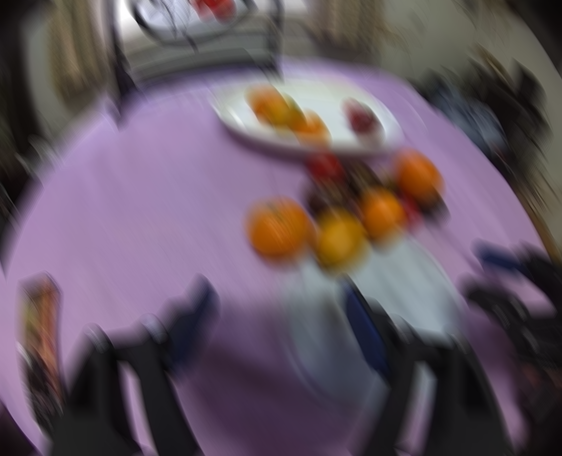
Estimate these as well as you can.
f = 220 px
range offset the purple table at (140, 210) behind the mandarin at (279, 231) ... 38 millimetres
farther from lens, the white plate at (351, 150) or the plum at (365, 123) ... the plum
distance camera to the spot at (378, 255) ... 160 millimetres
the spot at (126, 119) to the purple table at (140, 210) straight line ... 271 millimetres
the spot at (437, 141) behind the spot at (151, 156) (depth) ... 64 millimetres
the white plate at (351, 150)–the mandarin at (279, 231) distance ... 117 millimetres
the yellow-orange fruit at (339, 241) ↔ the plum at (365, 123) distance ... 182 millimetres
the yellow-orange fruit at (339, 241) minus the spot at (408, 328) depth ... 62 millimetres
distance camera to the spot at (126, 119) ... 291 millimetres
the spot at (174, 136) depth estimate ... 243 millimetres
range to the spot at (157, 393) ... 42 millimetres
